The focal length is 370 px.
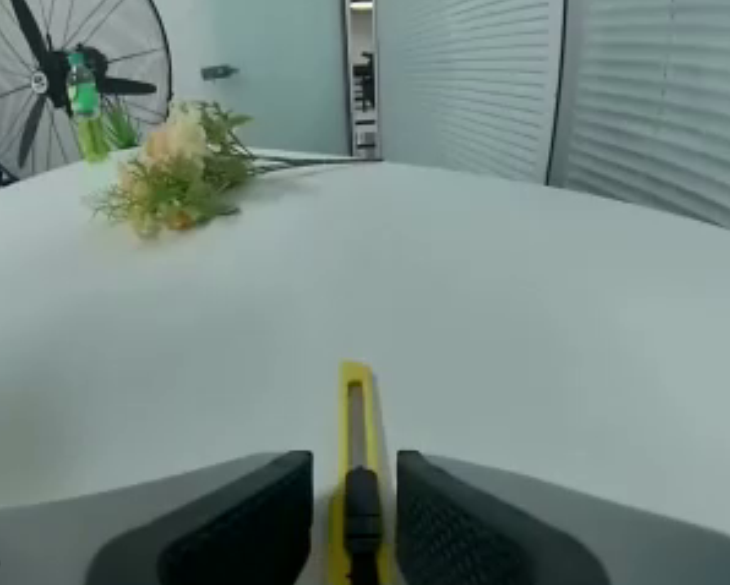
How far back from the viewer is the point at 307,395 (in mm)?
143

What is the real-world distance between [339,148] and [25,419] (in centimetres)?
260.8

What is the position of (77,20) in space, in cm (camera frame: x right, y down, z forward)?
(-78.8, -72.9, 69.1)

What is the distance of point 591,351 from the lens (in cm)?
14.6

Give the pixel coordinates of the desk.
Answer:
[549,307]

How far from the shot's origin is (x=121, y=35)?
2.419 ft

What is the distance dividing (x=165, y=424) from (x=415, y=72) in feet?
3.976

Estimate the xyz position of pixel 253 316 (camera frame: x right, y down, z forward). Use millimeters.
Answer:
(-57, 13, 186)

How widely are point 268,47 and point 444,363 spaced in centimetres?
252.5

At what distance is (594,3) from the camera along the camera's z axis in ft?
1.227

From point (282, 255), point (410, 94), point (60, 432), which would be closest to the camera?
point (60, 432)

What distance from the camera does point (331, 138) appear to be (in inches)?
96.09

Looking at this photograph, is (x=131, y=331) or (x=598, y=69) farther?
(x=598, y=69)

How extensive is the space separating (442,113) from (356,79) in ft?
5.419

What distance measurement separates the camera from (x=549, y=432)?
12.7cm

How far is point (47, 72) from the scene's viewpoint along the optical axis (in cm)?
72.8

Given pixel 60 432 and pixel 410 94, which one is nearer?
pixel 60 432

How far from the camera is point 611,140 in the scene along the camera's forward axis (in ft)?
1.410
